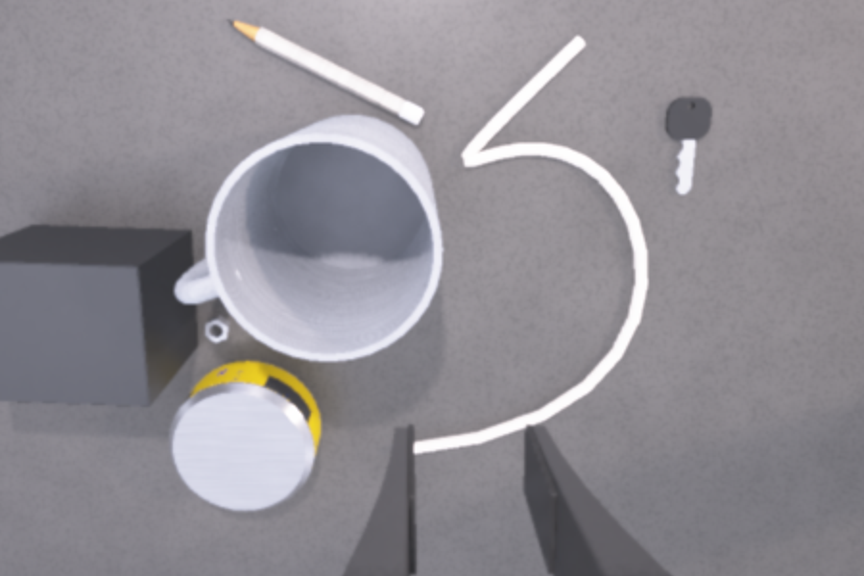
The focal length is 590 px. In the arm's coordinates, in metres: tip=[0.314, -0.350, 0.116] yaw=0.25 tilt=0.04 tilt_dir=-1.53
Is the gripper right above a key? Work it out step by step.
Key: at (688, 133)
Going straight down, the gripper lands at: (436, 241)
Offset right in the picture ≈ 0.140 m
Offset up in the picture ≈ 0.028 m
Picture right, in the arm's axes = (cos(yaw), sin(yaw)) = (cos(0.25), sin(0.25)) = (0.969, 0.247)
Picture up, in the arm's axes = (-sin(yaw), cos(yaw)) = (-0.247, 0.969)
Move = offset right · picture right + offset up · picture up = 0.140 · (0.969, 0.247) + 0.028 · (-0.247, 0.969) = (0.129, 0.062) m
New position = tip + move = (0.314, -0.350) + (0.129, 0.062) = (0.443, -0.288) m
Length of the move = √(0.129² + 0.062²) = 0.143 m
Lined up (within 0.02 m)? 0.143 ≥ 0.02, so no
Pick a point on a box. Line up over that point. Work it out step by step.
Box: at (72, 313)
Going straight down, the gripper lands at: (436, 241)
Offset right in the picture ≈ -0.173 m
Offset up in the picture ≈ -0.044 m
Picture right, in the arm's axes = (cos(yaw), sin(yaw)) = (cos(0.25), sin(0.25)) = (0.969, 0.247)
Picture up, in the arm's axes = (-sin(yaw), cos(yaw)) = (-0.247, 0.969)
Move = offset right · picture right + offset up · picture up = -0.173 · (0.969, 0.247) + (-0.044) · (-0.247, 0.969) = (-0.157, -0.085) m
New position = tip + move = (0.314, -0.350) + (-0.157, -0.085) = (0.157, -0.435) m
Length of the move = √((-0.157)² + (-0.085)²) = 0.179 m
Lined up to begin with (within 0.02 m)? 0.179 ≥ 0.02, so no
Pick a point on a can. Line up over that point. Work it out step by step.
Can: at (246, 436)
Going straight down, the gripper lands at: (436, 241)
Offset right in the picture ≈ -0.107 m
Offset up in the picture ≈ -0.136 m
Picture right, in the arm's axes = (cos(yaw), sin(yaw)) = (cos(0.25), sin(0.25)) = (0.969, 0.247)
Picture up, in the arm's axes = (-sin(yaw), cos(yaw)) = (-0.247, 0.969)
Move = offset right · picture right + offset up · picture up = -0.107 · (0.969, 0.247) + (-0.136) · (-0.247, 0.969) = (-0.070, -0.158) m
New position = tip + move = (0.314, -0.350) + (-0.070, -0.158) = (0.244, -0.508) m
Length of the move = √((-0.070)² + (-0.158)²) = 0.173 m
Lined up to begin with (within 0.02 m)? 0.173 ≥ 0.02, so no
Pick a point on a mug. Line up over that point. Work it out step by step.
Mug: at (323, 240)
Going straight down, the gripper lands at: (436, 241)
Offset right in the picture ≈ -0.062 m
Offset up in the picture ≈ -0.029 m
Picture right, in the arm's axes = (cos(yaw), sin(yaw)) = (cos(0.25), sin(0.25)) = (0.969, 0.247)
Picture up, in the arm's axes = (-sin(yaw), cos(yaw)) = (-0.247, 0.969)
Move = offset right · picture right + offset up · picture up = -0.062 · (0.969, 0.247) + (-0.029) · (-0.247, 0.969) = (-0.053, -0.043) m
New position = tip + move = (0.314, -0.350) + (-0.053, -0.043) = (0.261, -0.393) m
Length of the move = √((-0.053)² + (-0.043)²) = 0.068 m
Lined up to begin with (within 0.02 m)? 0.068 ≥ 0.02, so no
